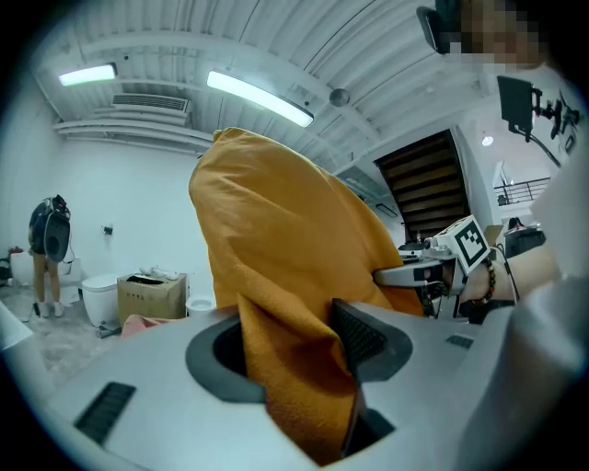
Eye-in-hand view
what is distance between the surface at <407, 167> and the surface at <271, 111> About 2.14 metres.
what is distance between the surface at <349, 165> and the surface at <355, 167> About 0.30 metres.
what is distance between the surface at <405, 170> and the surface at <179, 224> About 3.56 metres.
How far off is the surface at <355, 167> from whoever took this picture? About 2.32 metres.
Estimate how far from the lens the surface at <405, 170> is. About 1.81 metres.
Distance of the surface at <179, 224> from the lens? About 1.63 metres.
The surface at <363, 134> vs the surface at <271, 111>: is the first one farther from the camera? Yes.
